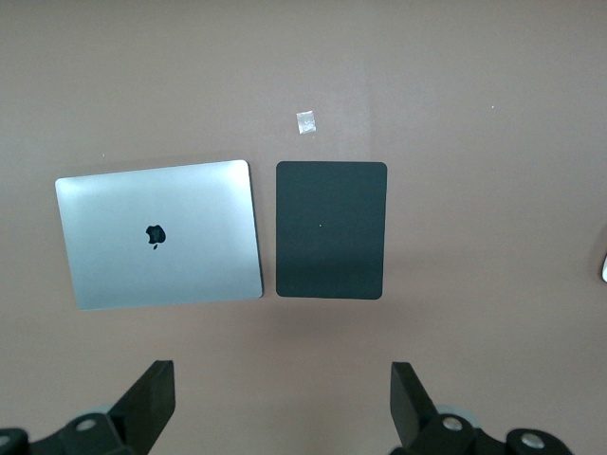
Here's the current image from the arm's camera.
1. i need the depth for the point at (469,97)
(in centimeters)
52.0 cm
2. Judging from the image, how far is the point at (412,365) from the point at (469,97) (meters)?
0.414 m
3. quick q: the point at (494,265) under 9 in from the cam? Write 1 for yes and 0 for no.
0
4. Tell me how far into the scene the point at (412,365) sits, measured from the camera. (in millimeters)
582 mm
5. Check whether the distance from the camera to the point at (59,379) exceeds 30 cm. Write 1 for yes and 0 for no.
1
